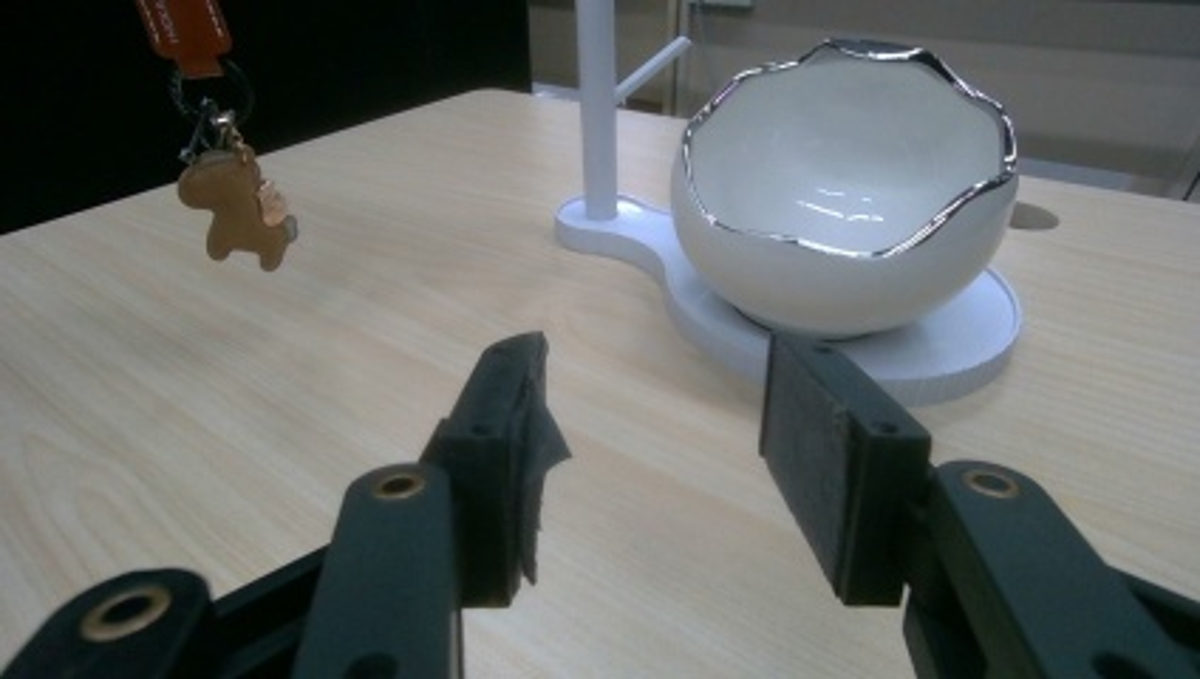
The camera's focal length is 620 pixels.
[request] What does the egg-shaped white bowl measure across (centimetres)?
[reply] 12.0
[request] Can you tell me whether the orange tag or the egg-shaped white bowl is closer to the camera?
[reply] orange tag
